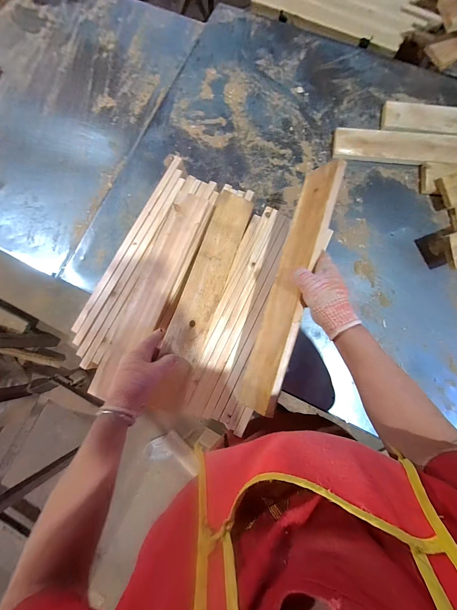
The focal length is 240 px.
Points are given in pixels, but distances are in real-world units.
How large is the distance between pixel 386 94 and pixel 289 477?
103.9 cm

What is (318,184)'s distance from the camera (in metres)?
0.465

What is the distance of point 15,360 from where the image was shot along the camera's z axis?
4.044 ft

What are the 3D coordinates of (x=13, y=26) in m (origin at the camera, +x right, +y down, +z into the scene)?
(-0.739, -0.955, 0.839)

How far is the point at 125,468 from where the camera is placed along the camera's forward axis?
4.273ft

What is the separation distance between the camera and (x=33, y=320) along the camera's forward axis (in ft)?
4.498

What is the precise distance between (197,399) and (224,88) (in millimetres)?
894

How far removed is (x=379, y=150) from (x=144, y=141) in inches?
26.85

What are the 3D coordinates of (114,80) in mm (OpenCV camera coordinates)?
(-364, -718, 781)

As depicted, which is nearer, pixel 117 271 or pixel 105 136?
pixel 117 271

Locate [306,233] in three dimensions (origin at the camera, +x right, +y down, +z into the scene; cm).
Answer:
(14.3, -12.9, 44.5)

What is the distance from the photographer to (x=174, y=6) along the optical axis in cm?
150.3

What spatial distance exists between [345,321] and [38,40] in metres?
1.319

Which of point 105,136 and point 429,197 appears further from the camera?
point 105,136

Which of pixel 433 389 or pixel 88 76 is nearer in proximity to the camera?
pixel 433 389

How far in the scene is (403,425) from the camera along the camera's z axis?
1.085ft

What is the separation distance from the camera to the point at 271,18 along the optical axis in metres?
0.783

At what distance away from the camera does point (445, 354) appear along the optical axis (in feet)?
1.973

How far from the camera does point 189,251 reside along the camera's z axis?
574 millimetres

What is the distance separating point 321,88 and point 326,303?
0.757 metres

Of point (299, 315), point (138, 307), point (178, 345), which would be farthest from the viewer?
point (138, 307)

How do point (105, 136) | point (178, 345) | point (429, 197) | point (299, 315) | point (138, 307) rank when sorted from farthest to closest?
point (105, 136), point (429, 197), point (138, 307), point (178, 345), point (299, 315)

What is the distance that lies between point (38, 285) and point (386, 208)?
208.8cm
